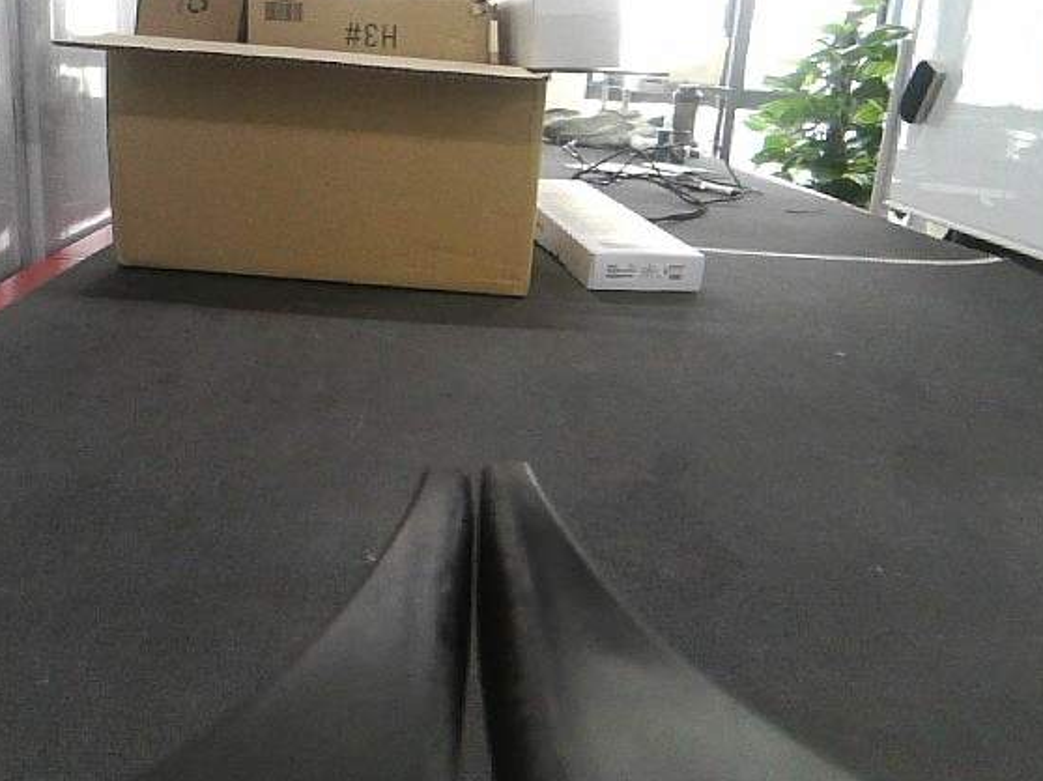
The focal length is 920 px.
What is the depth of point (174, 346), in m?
0.775
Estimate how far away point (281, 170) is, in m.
0.961
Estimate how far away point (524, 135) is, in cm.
94.5
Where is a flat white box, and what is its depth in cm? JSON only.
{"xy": [619, 236], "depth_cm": 114.4}
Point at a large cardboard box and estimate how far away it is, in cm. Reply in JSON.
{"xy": [322, 170], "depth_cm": 96.0}
